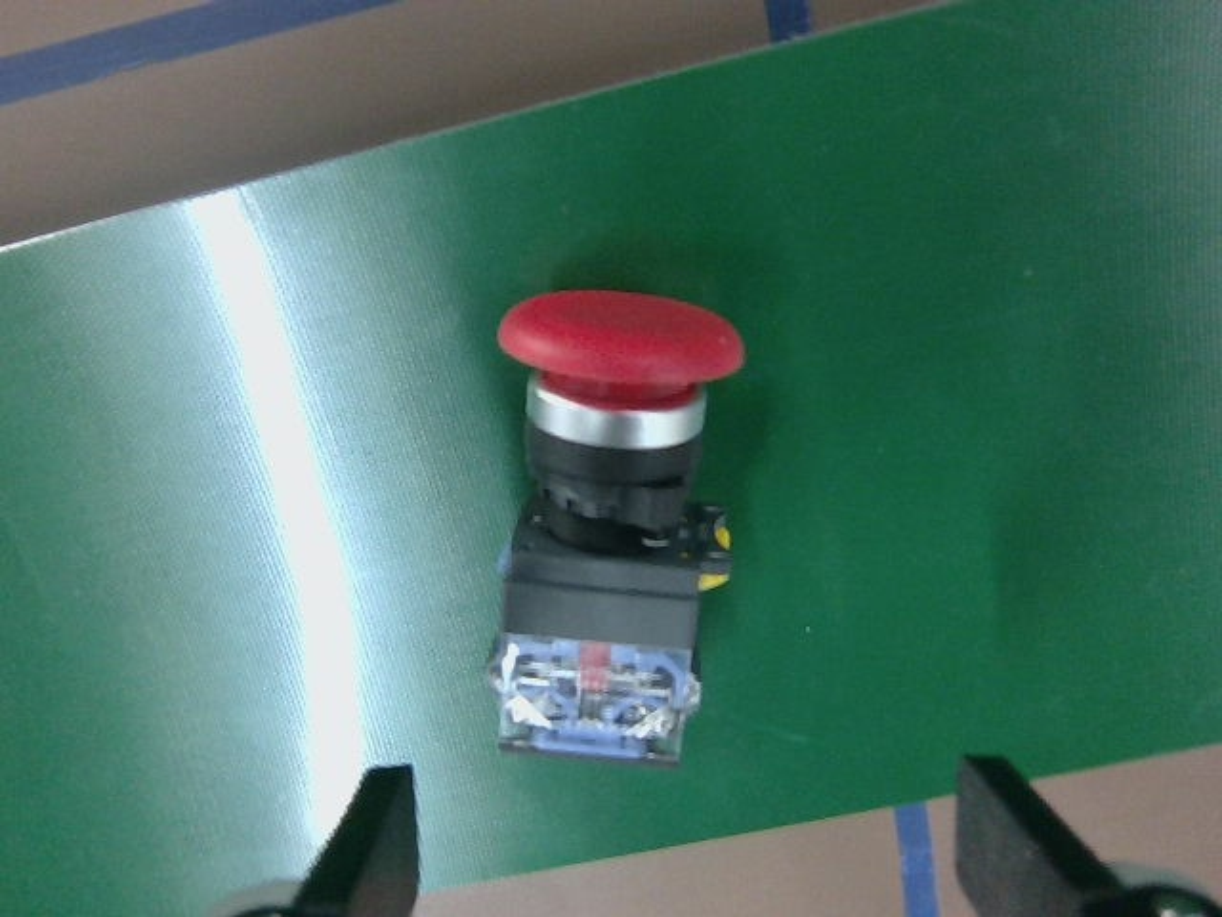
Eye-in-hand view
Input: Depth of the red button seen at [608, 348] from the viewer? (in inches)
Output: roughly 5.4 inches
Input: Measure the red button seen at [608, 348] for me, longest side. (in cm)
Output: roughly 3.9 centimetres
